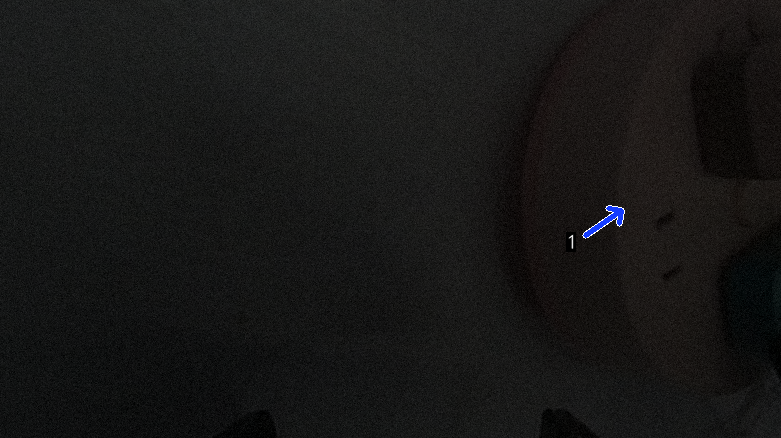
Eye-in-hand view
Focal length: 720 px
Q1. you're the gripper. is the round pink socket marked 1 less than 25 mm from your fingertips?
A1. Nope.

